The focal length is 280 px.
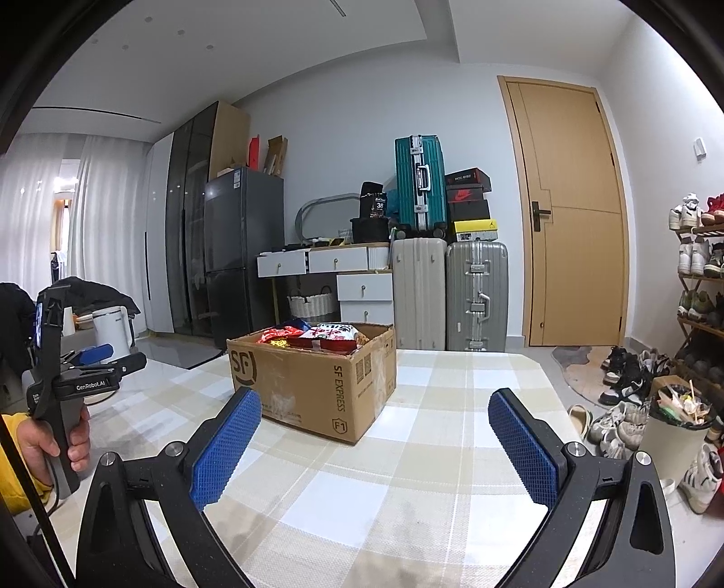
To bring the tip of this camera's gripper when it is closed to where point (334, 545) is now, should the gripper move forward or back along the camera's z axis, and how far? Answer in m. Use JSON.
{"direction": "forward", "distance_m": 0.026}

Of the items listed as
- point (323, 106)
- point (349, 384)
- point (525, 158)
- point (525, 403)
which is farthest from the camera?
point (323, 106)

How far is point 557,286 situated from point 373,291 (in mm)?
1409

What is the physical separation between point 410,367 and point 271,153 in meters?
2.361

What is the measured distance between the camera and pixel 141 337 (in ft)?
7.864

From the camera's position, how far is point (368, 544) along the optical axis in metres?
0.156

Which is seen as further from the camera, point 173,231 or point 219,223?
point 173,231

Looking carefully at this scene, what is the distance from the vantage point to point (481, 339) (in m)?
1.500

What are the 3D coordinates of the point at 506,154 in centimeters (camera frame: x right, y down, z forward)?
(100.9, -120.1, 167.9)

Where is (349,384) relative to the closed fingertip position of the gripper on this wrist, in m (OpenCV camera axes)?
(-0.026, 0.036, 0.145)

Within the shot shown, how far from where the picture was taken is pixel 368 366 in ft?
1.023

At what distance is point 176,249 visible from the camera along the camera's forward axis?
2081 millimetres

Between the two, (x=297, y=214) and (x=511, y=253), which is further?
(x=297, y=214)

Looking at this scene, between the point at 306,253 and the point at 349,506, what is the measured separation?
164.6 cm

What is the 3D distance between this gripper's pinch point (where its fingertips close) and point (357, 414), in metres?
0.173

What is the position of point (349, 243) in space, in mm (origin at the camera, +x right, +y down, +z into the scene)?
(-152, -443, 1743)

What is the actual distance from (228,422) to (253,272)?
2.019 meters

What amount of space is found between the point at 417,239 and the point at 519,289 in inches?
36.88

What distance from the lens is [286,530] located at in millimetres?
167

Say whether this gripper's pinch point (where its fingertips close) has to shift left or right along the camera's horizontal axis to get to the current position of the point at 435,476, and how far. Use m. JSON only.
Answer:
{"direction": "right", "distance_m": 0.059}

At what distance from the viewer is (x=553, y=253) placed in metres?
1.740

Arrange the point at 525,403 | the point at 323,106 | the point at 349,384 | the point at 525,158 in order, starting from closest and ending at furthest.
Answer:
the point at 349,384 → the point at 525,403 → the point at 525,158 → the point at 323,106

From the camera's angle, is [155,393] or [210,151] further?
[210,151]

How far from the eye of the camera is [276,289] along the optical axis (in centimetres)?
192.3

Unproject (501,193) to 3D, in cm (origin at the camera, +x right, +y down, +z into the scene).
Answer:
(94.7, -87.9, 176.1)

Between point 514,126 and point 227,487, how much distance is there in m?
2.495

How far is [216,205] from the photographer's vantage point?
180.9cm
